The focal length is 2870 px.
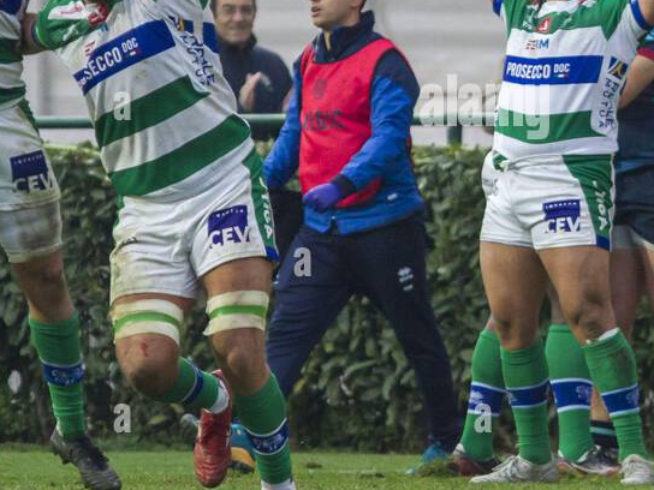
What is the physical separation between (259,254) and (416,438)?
490cm

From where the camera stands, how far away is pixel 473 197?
1379 cm

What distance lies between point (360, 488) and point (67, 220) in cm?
363

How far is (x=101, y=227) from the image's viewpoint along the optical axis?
14.2m

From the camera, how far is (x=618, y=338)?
436 inches

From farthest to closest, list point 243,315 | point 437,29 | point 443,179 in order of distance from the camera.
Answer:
point 437,29 > point 443,179 > point 243,315

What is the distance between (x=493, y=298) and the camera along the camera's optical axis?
36.3 ft

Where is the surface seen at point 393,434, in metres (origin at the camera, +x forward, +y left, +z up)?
(13.90, -0.32, -0.92)

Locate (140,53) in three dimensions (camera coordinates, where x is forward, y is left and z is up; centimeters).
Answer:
(910, 59, 61)

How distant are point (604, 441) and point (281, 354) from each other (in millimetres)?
1460

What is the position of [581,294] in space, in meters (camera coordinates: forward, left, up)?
(10.85, -0.96, -0.19)

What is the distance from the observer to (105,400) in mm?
14210

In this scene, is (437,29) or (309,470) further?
(437,29)

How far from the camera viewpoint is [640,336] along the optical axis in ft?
44.2

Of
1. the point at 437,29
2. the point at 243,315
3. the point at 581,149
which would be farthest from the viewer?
the point at 437,29

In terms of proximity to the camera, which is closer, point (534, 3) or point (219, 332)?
point (219, 332)

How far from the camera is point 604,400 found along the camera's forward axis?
11331mm

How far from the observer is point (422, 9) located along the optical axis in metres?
20.6

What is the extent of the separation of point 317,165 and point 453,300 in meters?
1.84

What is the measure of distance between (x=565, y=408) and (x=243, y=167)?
8.70ft

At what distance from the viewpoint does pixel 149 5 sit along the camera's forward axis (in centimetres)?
916

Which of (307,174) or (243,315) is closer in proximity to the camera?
(243,315)

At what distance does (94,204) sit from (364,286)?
7.92ft
